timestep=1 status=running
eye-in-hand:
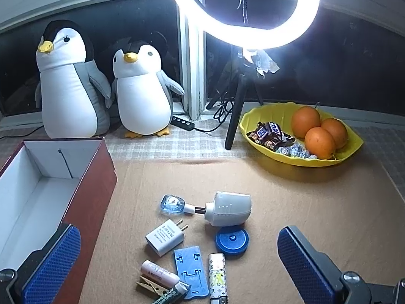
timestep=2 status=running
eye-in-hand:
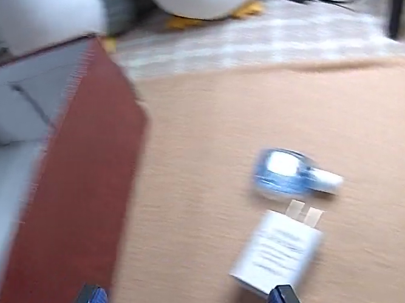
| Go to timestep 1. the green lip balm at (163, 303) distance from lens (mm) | 249 |
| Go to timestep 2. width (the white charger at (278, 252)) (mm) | 39 |
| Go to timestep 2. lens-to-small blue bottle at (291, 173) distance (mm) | 244 |
